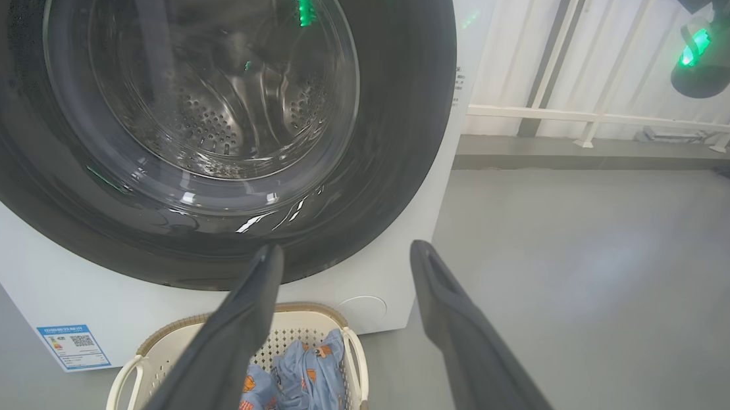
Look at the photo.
I want to know how far the perforated drum at (x=210, y=117) is from pixel (x=455, y=64). Answer in inches. Number only.
11.1
Tell me the distance between the camera and the perforated drum at (x=210, y=117). Answer in inches. Number only.
14.7
How far is the white railing at (x=592, y=117) away from pixel (x=336, y=165) (inches)? Number only.
54.8
Give the depth of the white railing at (x=592, y=117) relative to the camera. Answer in inches. Number only.
52.5
From the camera's point of view, is pixel (x=82, y=80) more than 17 in away?
No
